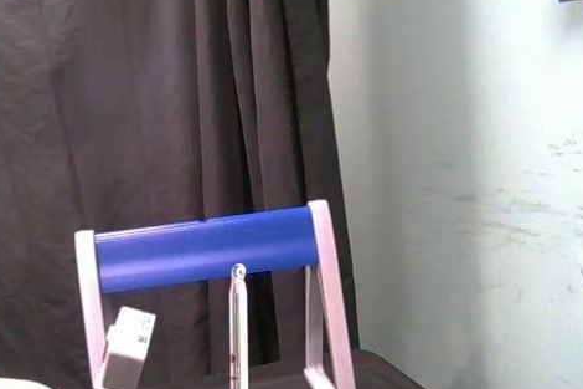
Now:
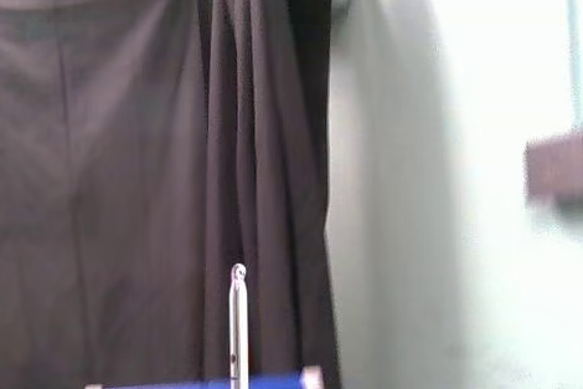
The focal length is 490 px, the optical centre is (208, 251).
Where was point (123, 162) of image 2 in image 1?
[103, 28]
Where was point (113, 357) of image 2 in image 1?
hidden
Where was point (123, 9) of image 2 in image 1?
out of view
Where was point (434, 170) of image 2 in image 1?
out of view
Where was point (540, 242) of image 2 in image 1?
[570, 52]
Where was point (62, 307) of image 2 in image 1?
[55, 193]
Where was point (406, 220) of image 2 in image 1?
[415, 64]
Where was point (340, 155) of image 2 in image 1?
[341, 7]
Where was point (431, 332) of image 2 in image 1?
[442, 182]
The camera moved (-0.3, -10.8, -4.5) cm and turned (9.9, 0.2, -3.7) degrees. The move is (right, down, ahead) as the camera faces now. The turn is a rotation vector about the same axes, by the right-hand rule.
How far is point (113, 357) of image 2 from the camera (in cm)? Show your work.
Match in image 1: hidden, so can't triangulate
Estimated depth ~ 130.1 cm
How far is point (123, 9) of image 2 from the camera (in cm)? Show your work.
Match in image 1: out of view, so can't triangulate
Estimated depth ~ 129.9 cm
